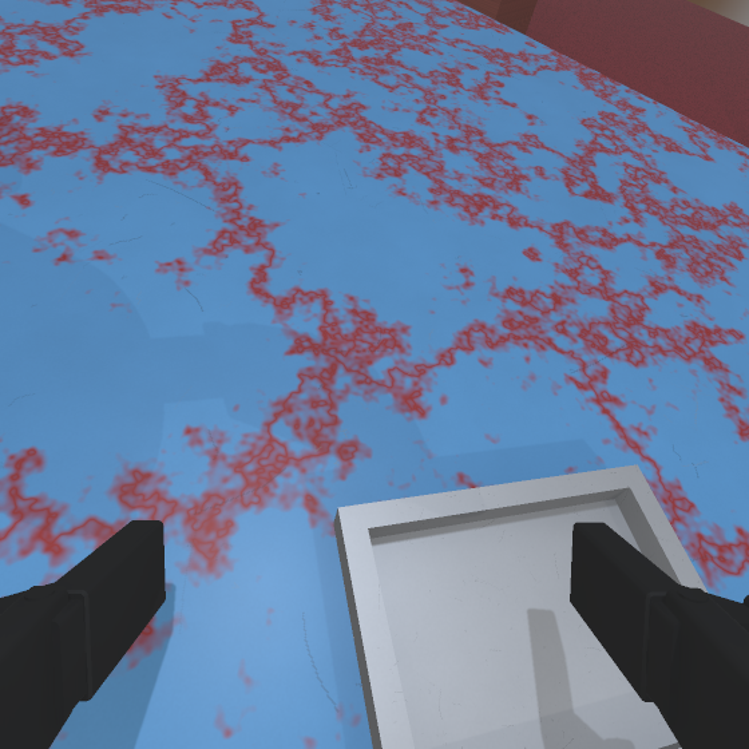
(1) from the fingertips, is the spot at (131, 51) under 0.2m away
(yes/no)
Solution: No
(2) Which would be closer to the fingertips, the tray at (496, 615) or the spot at (424, 123)?
Solution: The tray at (496, 615) is closer.
(3) Still short of the spot at (201, 633) after the jaws advance 0.02m straight ahead? (yes/no)
Solution: No
(4) Which side of the fingers is the spot at (201, 633) on, and how far over?
Solution: Probably 0.045m to the left.
(5) In the wrist-mounted camera's picture, how far above or below the tool's aim does the spot at (201, 633) appear?
Solution: 0.024m down in the tool frame.
